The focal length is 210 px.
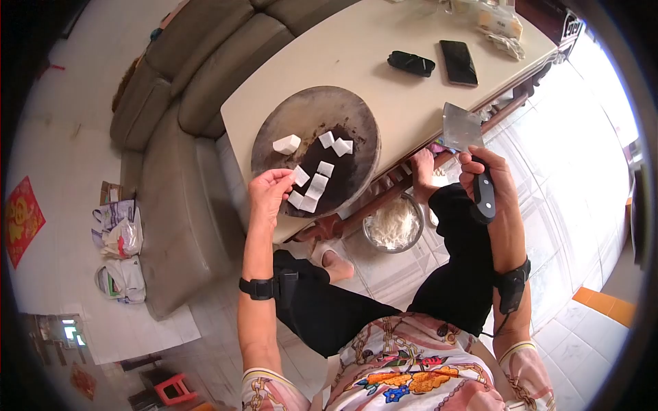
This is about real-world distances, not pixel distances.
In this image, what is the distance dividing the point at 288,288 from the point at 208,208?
826mm

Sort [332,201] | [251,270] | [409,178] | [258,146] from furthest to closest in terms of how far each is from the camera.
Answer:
[409,178], [258,146], [332,201], [251,270]

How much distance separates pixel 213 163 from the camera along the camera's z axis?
1242 mm

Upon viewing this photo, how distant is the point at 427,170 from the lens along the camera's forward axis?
24.99 inches

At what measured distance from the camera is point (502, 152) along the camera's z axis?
2.090 ft

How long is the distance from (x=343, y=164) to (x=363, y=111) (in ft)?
0.397

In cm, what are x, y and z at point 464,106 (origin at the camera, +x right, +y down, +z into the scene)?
(29.0, -23.5, 33.3)

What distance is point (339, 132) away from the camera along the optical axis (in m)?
0.405

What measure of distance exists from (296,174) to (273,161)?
110 millimetres

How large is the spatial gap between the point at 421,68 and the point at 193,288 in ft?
3.712

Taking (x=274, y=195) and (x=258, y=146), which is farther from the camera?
(x=258, y=146)

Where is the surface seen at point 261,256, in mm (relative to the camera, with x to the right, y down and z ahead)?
(-109, 66, 332)

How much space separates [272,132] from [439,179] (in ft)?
2.071

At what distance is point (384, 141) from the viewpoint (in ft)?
1.312

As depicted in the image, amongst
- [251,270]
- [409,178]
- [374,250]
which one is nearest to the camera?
[251,270]

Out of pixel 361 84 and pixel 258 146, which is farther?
pixel 258 146

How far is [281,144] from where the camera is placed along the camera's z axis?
16.51 inches

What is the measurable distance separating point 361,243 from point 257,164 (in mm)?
567

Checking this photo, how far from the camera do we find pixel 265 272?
33.8 cm

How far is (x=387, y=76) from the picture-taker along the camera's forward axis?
0.404 meters

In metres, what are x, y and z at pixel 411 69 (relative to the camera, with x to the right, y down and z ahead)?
(0.193, -0.340, 0.372)

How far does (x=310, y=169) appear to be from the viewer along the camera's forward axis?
422 mm
